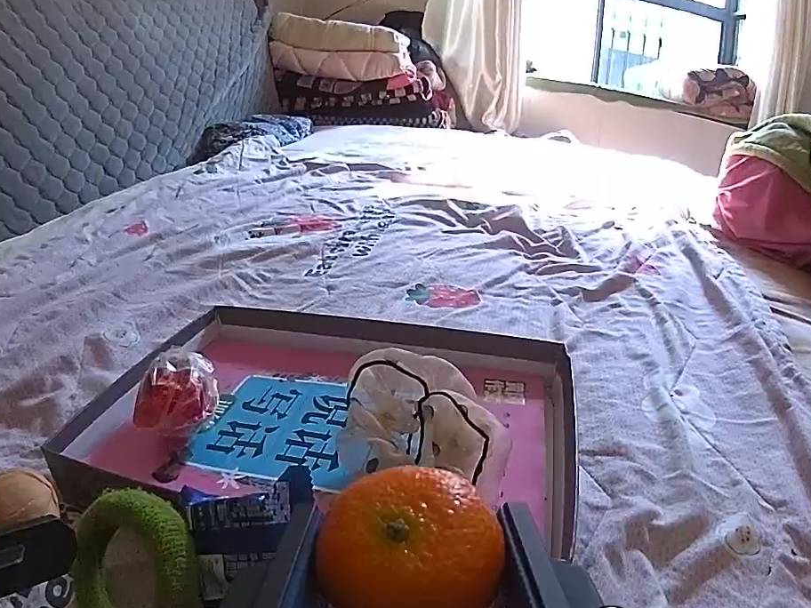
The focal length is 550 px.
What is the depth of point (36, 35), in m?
0.685
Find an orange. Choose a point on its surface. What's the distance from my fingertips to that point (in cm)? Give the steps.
Where the fingertips would meet: at (418, 529), depth ≈ 12.9 cm
Orange: at (411, 543), depth ≈ 9.6 cm
Ahead = object depth - fingertip depth = 9.6 - 12.9 = -3.3 cm
Right of the fingertips ≈ -0.1 cm
Down from the fingertips ≈ -0.7 cm
Distance = √(ahead² + right² + down²) = √((-3.3)² + (-0.1)² + (-0.7)²) = 3.4 cm
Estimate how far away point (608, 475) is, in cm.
32.7
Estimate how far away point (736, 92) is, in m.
2.294
